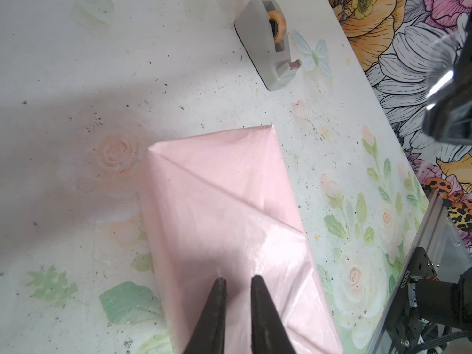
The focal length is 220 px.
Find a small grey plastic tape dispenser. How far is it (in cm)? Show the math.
Position in the image: (259, 23)
Endpoints: (247, 52), (286, 32)
Apparent size = √((286 - 247)² + (52 - 32)²) = 44 px
Real size ≈ 6.2 cm
Depth = focal length · real size / apparent size = 220 · 6.2 / 44 = 31.0 cm
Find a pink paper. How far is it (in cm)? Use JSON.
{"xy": [223, 219], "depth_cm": 10.5}
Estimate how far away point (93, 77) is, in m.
0.22
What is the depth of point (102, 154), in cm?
20.6
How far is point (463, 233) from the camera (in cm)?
57.4
